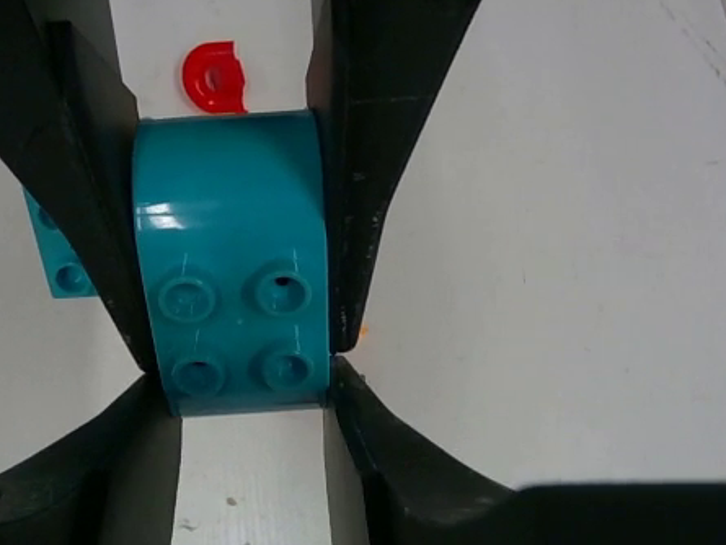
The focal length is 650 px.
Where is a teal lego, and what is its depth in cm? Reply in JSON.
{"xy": [229, 211], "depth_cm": 10.8}
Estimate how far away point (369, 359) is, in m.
0.401
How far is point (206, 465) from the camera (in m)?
0.358
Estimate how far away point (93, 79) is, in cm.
9.2
